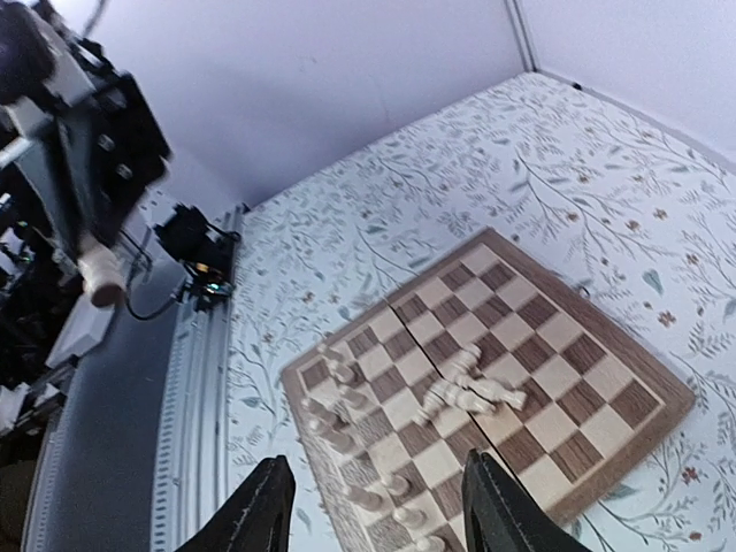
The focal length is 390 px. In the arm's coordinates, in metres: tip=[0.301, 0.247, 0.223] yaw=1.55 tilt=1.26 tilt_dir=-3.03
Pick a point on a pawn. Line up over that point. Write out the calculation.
Pawn: pixel (409, 518)
Spot straight below the gripper: (490, 539)
Gap right in the picture ≈ -0.053 m
Gap up in the picture ≈ 0.023 m
Picture right, in the arm's axes = (cos(yaw), sin(yaw)) = (cos(1.55), sin(1.55)) = (0.021, 1.000)
Picture up, in the arm's axes = (-sin(yaw), cos(yaw)) = (-1.000, 0.021)
Move = gap right × picture right + gap up × picture up = -0.053 × (0.021, 1.000) + 0.023 × (-1.000, 0.021) = (-0.024, -0.053) m
Target = tip + move = (0.301, 0.247) + (-0.024, -0.053) = (0.277, 0.194) m
Distance to move = √((-0.024)² + (-0.053)²) = 0.058 m
Lined up already (within 0.02 m)? 0.058 ≥ 0.02, so no
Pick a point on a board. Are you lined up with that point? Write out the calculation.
Board: pixel (604, 403)
Spot straight below the gripper: (490, 539)
Gap right in the picture ≈ 0.105 m
Gap up in the picture ≈ 0.076 m
Picture right, in the arm's axes = (cos(yaw), sin(yaw)) = (cos(1.55), sin(1.55)) = (0.021, 1.000)
Picture up, in the arm's axes = (-sin(yaw), cos(yaw)) = (-1.000, 0.021)
Move = gap right × picture right + gap up × picture up = 0.105 × (0.021, 1.000) + 0.076 × (-1.000, 0.021) = (-0.074, 0.107) m
Target = tip + move = (0.301, 0.247) + (-0.074, 0.107) = (0.227, 0.354) m
Distance to move = √((-0.074)² + 0.107²) = 0.130 m
Lined up (within 0.02 m)? 0.130 ≥ 0.02, so no
